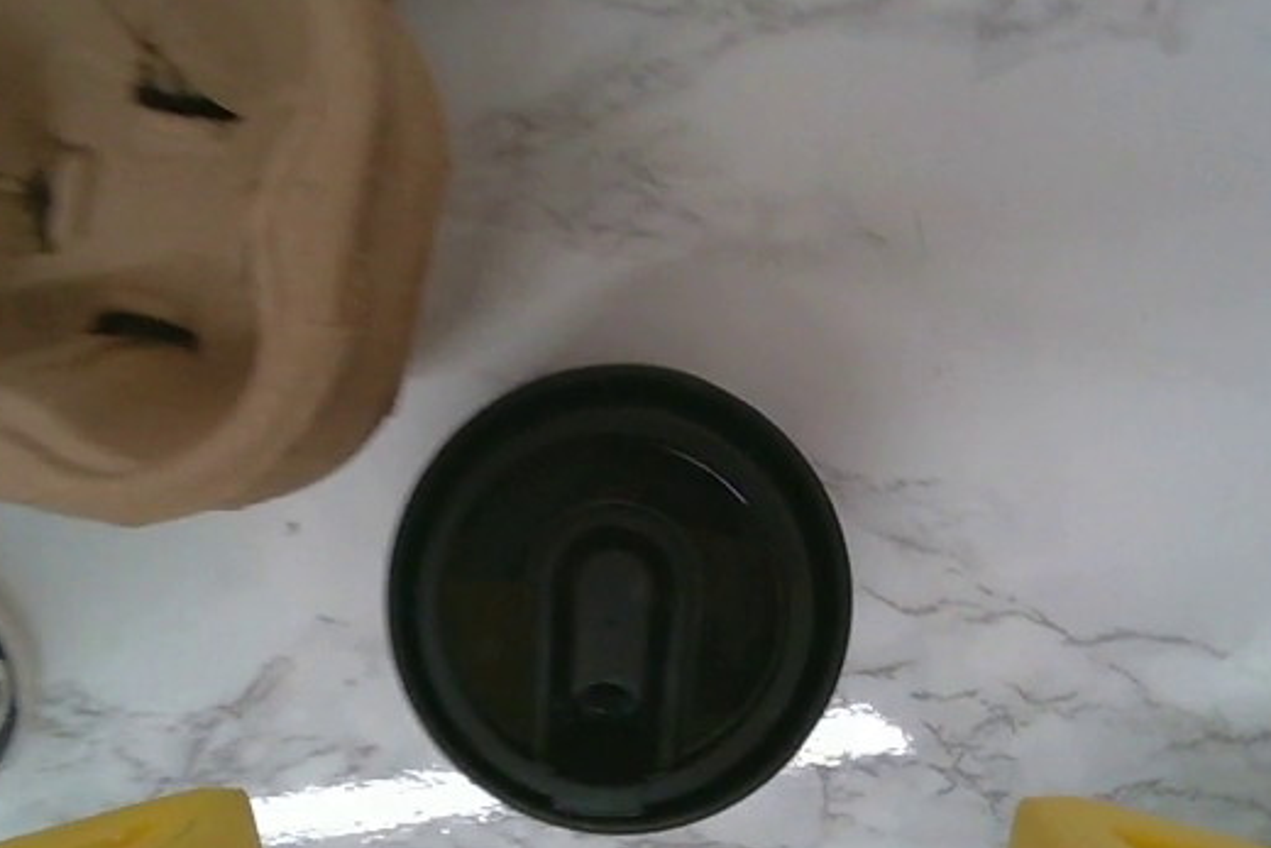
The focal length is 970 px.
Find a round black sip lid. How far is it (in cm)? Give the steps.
Pixel: (619, 573)
Opposite edges: (619, 367), (619, 832)
Size in the image = 832 − 367 = 465 px
True size ≈ 8.6 cm
Distance = focal length × true size ÷ size in the image = 970 × 8.6 ÷ 465 = 17.9 cm
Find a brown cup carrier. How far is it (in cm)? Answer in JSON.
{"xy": [147, 145], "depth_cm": 18.8}
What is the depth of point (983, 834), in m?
0.23
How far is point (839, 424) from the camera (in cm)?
22.6
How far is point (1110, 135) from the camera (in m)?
0.22
